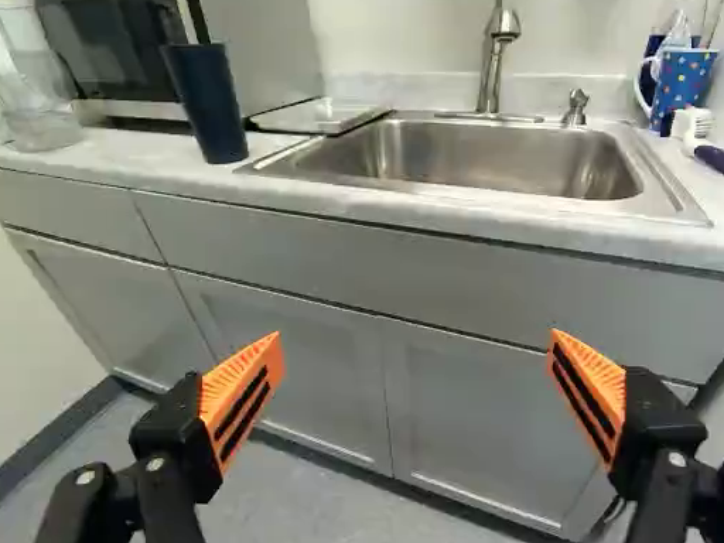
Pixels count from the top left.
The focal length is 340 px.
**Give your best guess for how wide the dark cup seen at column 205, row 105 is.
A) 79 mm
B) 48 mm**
A

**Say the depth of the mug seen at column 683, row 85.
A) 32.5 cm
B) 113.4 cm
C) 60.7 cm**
C

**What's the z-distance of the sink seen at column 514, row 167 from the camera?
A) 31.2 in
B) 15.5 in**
A

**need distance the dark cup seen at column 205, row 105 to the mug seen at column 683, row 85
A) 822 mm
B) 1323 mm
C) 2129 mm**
A

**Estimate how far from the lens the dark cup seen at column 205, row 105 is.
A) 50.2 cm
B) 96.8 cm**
A

